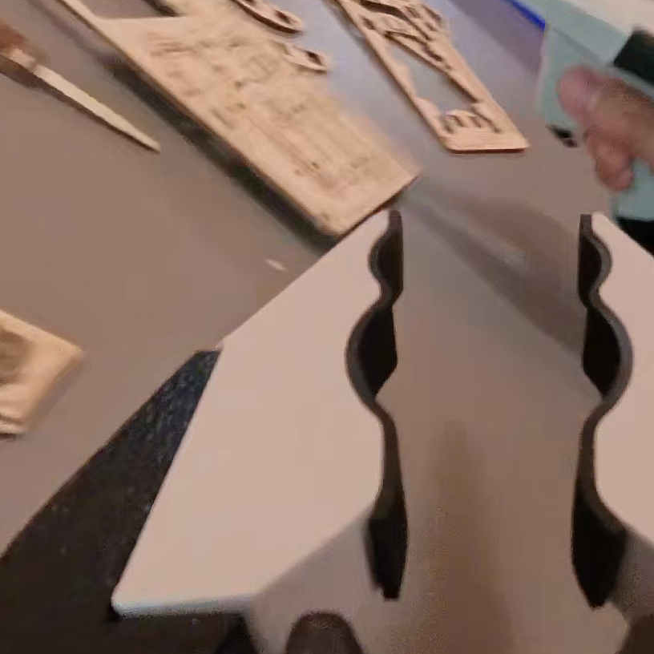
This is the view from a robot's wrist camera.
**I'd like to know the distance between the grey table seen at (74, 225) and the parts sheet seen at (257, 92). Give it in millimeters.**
102 millimeters

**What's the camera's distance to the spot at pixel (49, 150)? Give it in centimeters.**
21.5 centimeters

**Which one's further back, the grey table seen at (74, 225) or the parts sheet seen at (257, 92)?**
The parts sheet

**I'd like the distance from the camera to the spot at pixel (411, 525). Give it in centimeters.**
19.5 centimeters

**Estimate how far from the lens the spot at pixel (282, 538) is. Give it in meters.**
0.074 meters

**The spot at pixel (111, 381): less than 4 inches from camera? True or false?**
False

